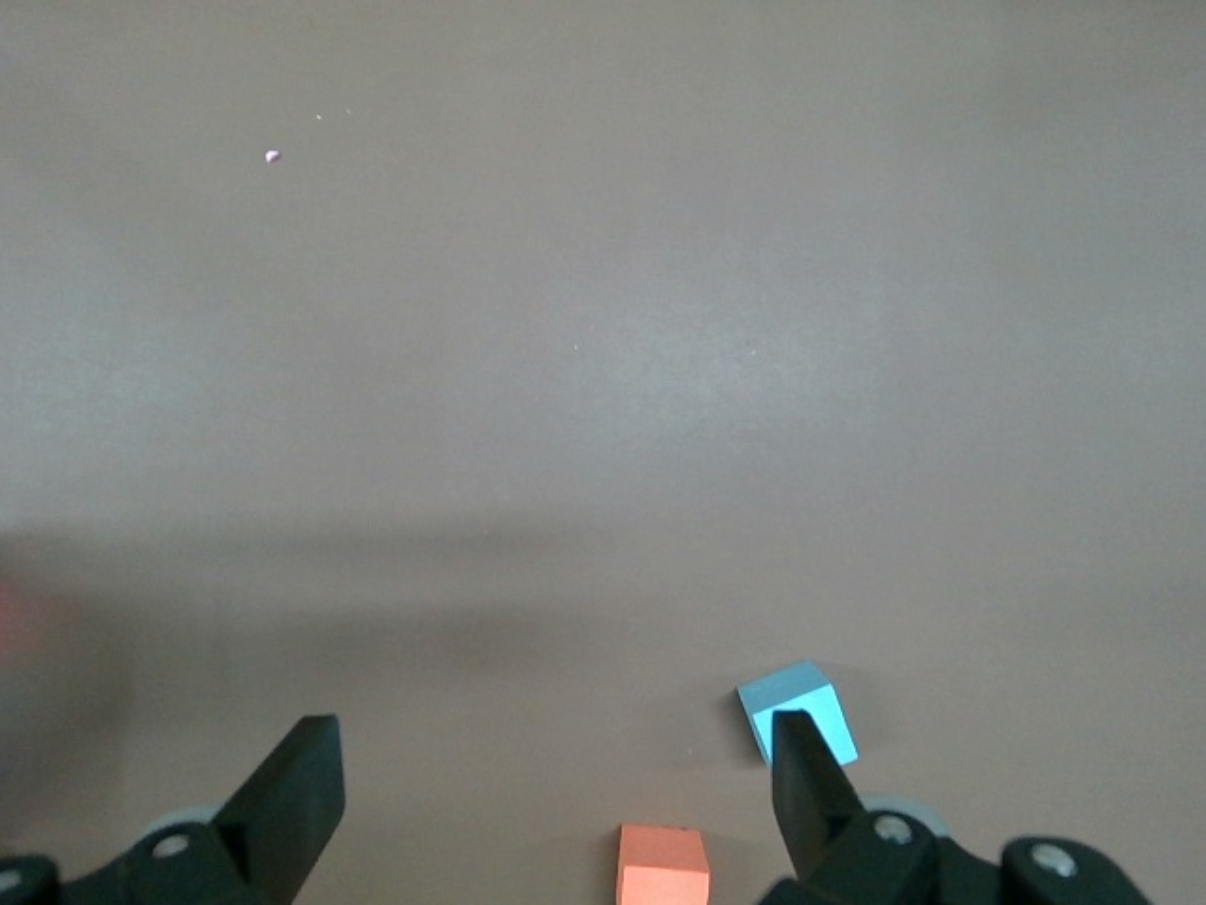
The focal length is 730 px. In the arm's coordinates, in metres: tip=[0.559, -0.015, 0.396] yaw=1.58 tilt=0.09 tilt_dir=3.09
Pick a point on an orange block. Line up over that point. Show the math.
Orange block: pixel (664, 862)
Spot straight below the gripper: (586, 521)
Gap right in the image ≈ 0.053 m
Gap up in the image ≈ -0.247 m
Image right, in the arm's axes = (cos(yaw), sin(yaw)) = (cos(1.58), sin(1.58)) = (-0.009, 1.000)
Image up, in the arm's axes = (-sin(yaw), cos(yaw)) = (-1.000, -0.009)
Move = gap right × image right + gap up × image up = 0.053 × (-0.009, 1.000) + (-0.247) × (-1.000, -0.009) = (0.247, 0.055) m
Goal = tip + move = (0.559, -0.015) + (0.247, 0.055) = (0.806, 0.040) m
Length of the move = √(0.247² + 0.055²) = 0.253 m
Lined up before the move (within 0.02 m)? 0.253 ≥ 0.02, so no
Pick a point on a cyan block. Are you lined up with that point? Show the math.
Cyan block: pixel (798, 687)
Spot straight below the gripper: (586, 521)
Gap right in the image ≈ 0.153 m
Gap up in the image ≈ -0.121 m
Image right, in the arm's axes = (cos(yaw), sin(yaw)) = (cos(1.58), sin(1.58)) = (-0.009, 1.000)
Image up, in the arm's axes = (-sin(yaw), cos(yaw)) = (-1.000, -0.009)
Move = gap right × image right + gap up × image up = 0.153 × (-0.009, 1.000) + (-0.121) × (-1.000, -0.009) = (0.120, 0.154) m
Goal = tip + move = (0.559, -0.015) + (0.120, 0.154) = (0.679, 0.139) m
Length of the move = √(0.120² + 0.154²) = 0.195 m
Lined up (within 0.02 m)? 0.195 ≥ 0.02, so no
